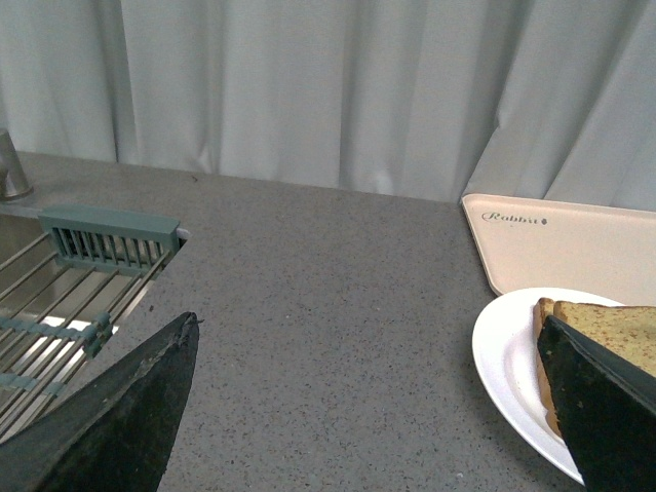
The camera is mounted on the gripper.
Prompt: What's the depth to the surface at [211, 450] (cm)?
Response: 29.8 cm

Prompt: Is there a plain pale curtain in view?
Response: yes

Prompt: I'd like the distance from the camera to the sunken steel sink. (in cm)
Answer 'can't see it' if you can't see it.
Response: 58.1 cm

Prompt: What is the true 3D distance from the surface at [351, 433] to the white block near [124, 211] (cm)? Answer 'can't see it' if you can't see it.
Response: can't see it

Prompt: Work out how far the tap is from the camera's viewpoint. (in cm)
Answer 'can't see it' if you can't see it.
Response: 60.7 cm

